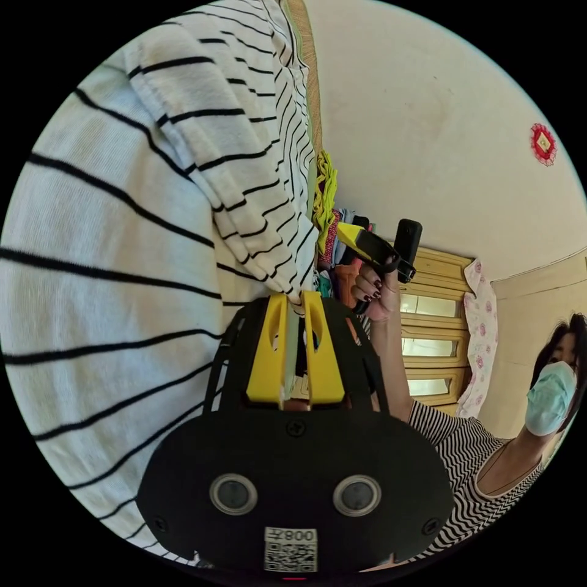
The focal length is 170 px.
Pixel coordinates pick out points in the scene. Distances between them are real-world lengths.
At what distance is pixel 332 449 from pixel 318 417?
0.012m

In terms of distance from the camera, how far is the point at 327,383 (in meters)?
0.067

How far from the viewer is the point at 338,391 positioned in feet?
0.208

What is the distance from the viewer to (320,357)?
0.252ft

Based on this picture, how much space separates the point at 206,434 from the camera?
0.043 meters

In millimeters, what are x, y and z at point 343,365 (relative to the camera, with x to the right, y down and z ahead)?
(22, 30, 73)

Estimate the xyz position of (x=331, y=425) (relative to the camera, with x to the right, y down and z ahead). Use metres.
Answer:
(0.012, 0.042, 0.047)

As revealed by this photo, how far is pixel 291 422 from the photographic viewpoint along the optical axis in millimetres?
49

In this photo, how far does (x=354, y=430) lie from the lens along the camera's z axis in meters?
0.045

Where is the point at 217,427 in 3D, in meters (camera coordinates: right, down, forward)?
(-0.027, 0.044, 0.045)

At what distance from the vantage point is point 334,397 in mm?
61

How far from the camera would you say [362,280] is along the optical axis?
0.268 meters

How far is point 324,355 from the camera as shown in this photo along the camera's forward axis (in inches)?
3.06
